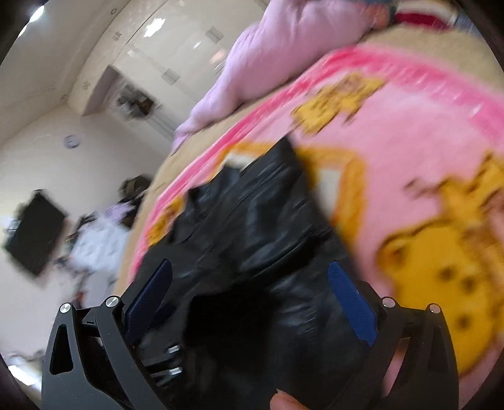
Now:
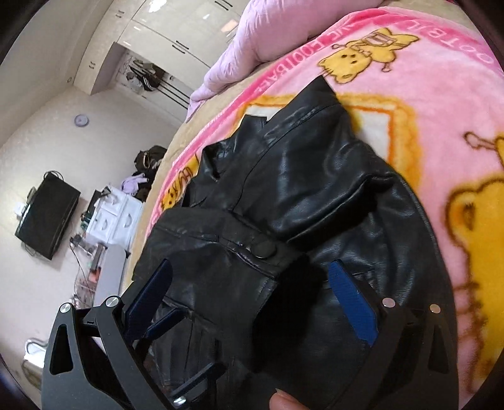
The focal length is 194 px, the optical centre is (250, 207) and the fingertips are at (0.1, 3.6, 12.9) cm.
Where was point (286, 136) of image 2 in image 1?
[256, 190]
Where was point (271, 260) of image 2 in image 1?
[241, 290]
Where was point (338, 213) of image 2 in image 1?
[287, 259]
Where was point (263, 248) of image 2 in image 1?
[234, 281]
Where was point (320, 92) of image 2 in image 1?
[285, 152]
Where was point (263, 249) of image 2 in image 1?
[234, 282]
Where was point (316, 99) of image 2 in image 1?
[281, 158]
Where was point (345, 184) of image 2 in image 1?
[294, 236]
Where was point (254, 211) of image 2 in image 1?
[228, 253]
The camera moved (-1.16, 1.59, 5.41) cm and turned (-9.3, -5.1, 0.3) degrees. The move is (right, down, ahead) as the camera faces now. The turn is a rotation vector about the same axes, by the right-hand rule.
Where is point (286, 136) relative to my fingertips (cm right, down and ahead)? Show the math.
Same point in image 1: (256, 190)
Lens distortion: too large to triangulate
Depth ~ 20.3 cm
Right of the camera ~ 4.0 cm
Down from the camera ~ -7.9 cm
From the fingertips = (right, down, depth) - fingertips = (4.0, -7.9, 20.3) - (0.1, 3.6, 12.9) = (3.9, -11.5, 7.4) cm
Between the fingers? no
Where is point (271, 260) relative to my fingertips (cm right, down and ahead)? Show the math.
Same point in image 1: (241, 290)
Lens distortion: too large to triangulate
Depth ~ 13.4 cm
Right of the camera = (x - centre x) * depth / focal length = (271 - 250) * 13.4 / 194 = 1.5 cm
Down from the camera = (y - centre y) * depth / focal length = (260 - 207) * 13.4 / 194 = 3.7 cm
From the fingertips = (right, down, depth) - fingertips = (1.5, 3.7, 13.4) - (0.1, 3.6, 12.9) = (1.4, 0.1, 0.5) cm
Between the fingers? yes
